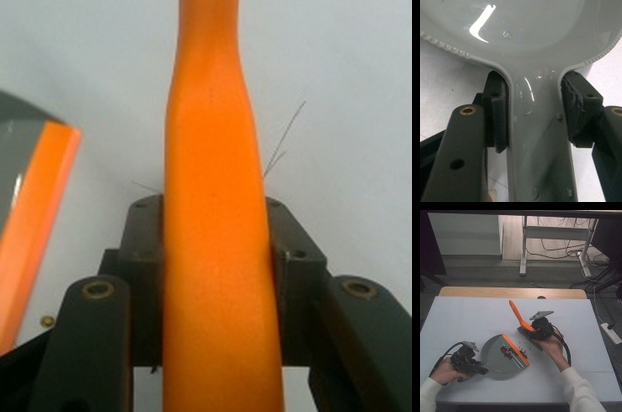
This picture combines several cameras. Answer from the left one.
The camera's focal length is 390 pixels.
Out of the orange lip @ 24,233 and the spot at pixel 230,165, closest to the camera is the spot at pixel 230,165.
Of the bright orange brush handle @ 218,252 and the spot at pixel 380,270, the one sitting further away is the spot at pixel 380,270.
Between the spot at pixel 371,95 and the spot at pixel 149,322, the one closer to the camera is the spot at pixel 149,322.
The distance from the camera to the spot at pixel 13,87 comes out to 19.3 centimetres.
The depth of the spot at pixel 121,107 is 19.2 centimetres.
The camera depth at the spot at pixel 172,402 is 7.2 centimetres.
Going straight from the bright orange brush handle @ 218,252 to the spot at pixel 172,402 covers 3.1 centimetres.
